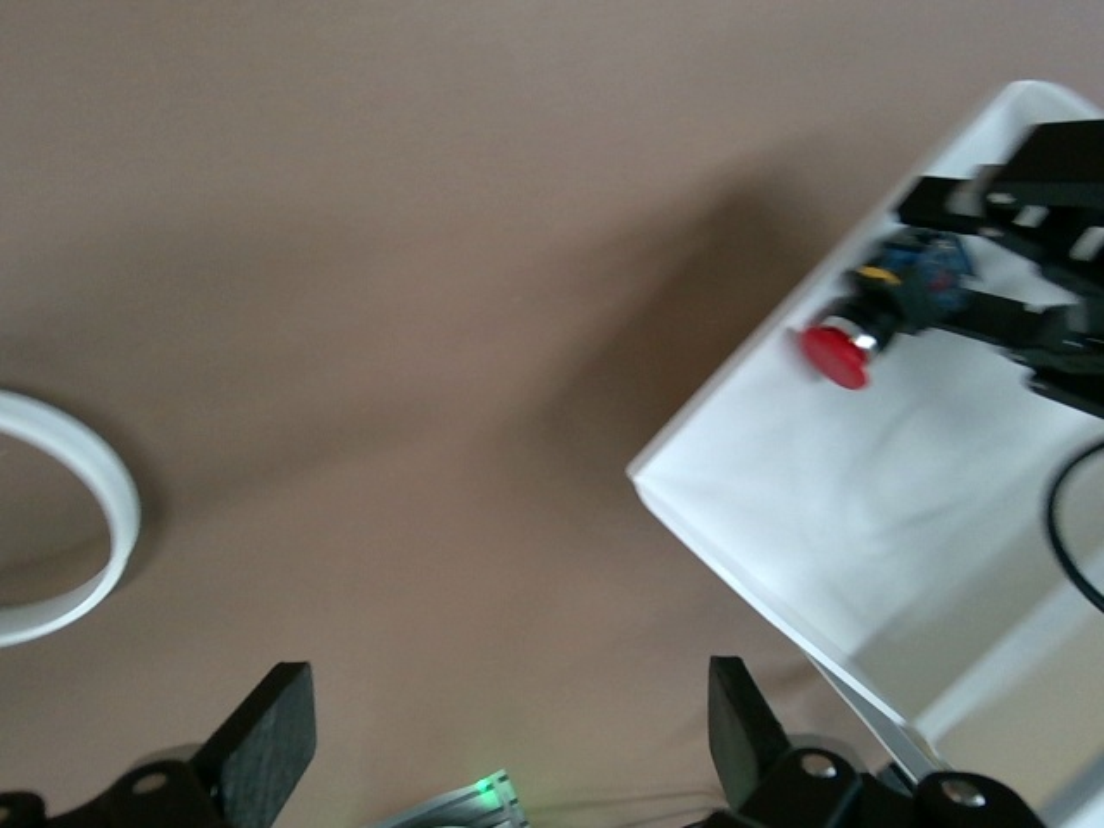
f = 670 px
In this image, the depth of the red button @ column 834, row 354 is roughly 29.2 cm.
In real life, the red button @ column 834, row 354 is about 3.5 cm long.
